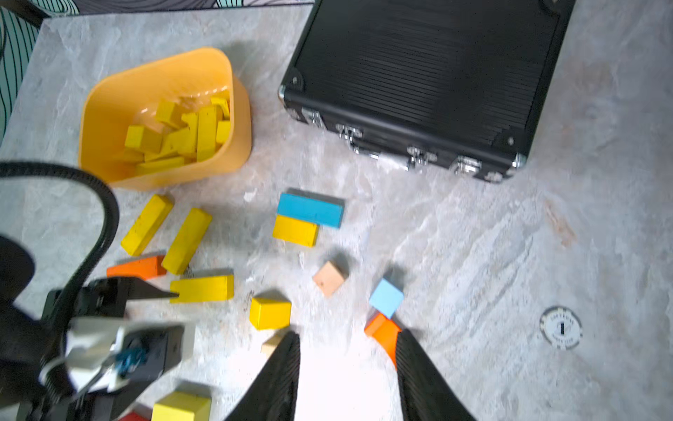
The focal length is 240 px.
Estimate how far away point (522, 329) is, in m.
0.274
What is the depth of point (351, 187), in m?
0.332
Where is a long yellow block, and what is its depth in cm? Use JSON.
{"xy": [195, 225], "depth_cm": 34.3}
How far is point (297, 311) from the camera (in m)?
0.315
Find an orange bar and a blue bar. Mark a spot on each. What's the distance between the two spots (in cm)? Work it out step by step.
Orange bar: at (145, 268), depth ≈ 34.5 cm
Blue bar: at (307, 209), depth ≈ 32.2 cm
Offset across the image ≈ 25.3 cm
Depth offset = 34.5 - 32.2 = 2.3 cm
Total distance = √(offset across the image² + depth offset²) = √(25.3² + 2.3²) = 25.4 cm
